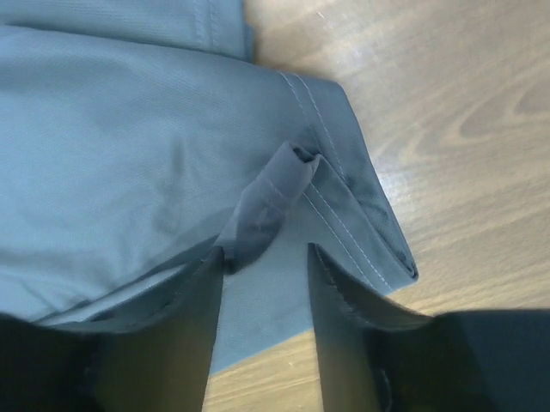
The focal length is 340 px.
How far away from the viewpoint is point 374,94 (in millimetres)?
160

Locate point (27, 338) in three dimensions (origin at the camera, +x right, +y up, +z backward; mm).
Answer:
(-26, -14, -35)

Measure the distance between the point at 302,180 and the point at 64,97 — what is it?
125mm

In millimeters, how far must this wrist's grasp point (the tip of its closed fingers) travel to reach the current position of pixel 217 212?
48

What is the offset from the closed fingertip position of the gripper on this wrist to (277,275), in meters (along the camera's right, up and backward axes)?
(0.005, -0.020, -0.049)

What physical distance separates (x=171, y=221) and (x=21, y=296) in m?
0.12

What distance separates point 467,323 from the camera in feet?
0.11

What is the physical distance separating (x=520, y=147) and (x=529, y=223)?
0.04m

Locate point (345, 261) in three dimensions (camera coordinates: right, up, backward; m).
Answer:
(0.039, -0.030, -0.192)

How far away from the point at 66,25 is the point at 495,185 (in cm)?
22.2

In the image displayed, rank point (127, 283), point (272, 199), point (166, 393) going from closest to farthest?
point (166, 393)
point (272, 199)
point (127, 283)

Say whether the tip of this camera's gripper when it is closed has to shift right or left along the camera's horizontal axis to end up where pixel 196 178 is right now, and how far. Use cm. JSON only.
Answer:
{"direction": "left", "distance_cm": 3.7}

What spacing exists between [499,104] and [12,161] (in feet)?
0.82

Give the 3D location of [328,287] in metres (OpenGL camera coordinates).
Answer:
(0.014, -0.022, -0.094)

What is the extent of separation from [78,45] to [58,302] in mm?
155

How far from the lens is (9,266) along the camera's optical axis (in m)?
0.20

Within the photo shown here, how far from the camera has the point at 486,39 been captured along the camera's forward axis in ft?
0.49

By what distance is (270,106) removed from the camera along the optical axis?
16.4 cm

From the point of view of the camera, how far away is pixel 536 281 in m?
0.19

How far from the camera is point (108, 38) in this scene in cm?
15.6

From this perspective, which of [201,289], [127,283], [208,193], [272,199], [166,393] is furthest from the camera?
[127,283]

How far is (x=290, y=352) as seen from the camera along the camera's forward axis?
0.725 ft

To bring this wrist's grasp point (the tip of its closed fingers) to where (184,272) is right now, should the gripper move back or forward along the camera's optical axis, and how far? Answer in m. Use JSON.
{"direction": "back", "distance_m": 0.042}

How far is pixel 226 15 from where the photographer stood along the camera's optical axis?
0.15 meters

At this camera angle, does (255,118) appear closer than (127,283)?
Yes

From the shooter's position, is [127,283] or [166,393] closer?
[166,393]

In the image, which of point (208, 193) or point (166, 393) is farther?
point (208, 193)
